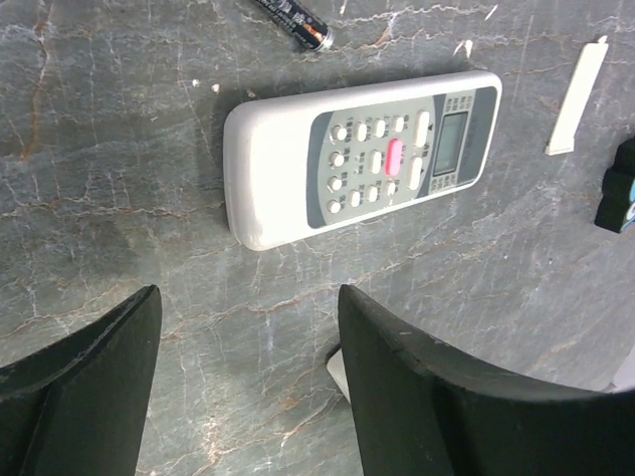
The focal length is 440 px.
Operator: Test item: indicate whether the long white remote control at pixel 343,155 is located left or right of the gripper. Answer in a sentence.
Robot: Relative to my fingers, the long white remote control at pixel 343,155 is on my right.
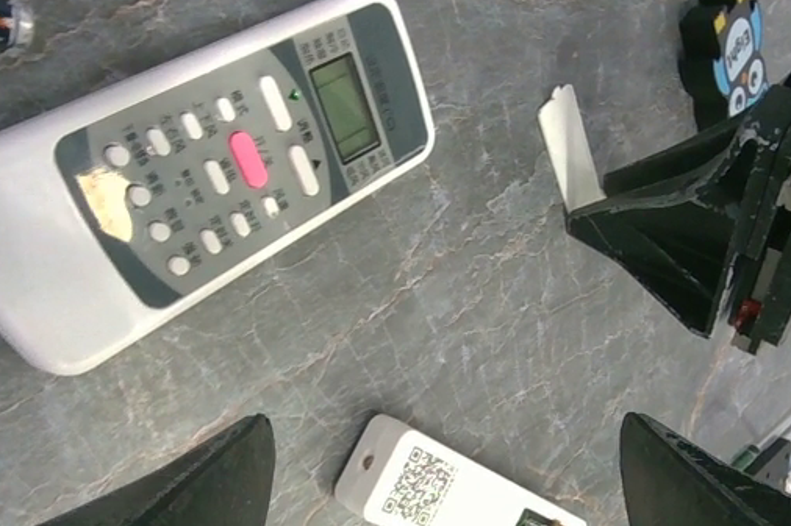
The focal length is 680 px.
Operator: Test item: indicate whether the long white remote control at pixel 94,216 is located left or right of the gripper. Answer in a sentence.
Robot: Relative to my fingers, the long white remote control at pixel 94,216 is on my left.
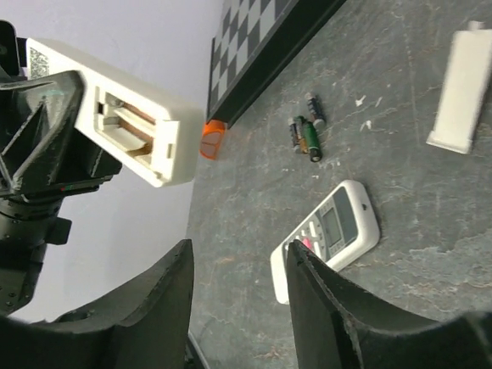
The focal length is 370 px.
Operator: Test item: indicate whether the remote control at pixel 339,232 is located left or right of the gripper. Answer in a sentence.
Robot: Relative to my fingers, the remote control at pixel 339,232 is on my right.
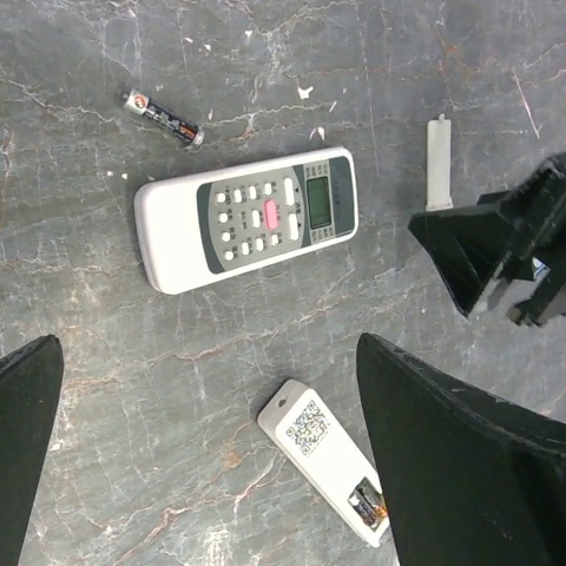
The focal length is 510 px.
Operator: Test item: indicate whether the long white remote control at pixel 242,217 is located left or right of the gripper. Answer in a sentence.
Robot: Relative to my fingers, the long white remote control at pixel 242,217 is on my right.
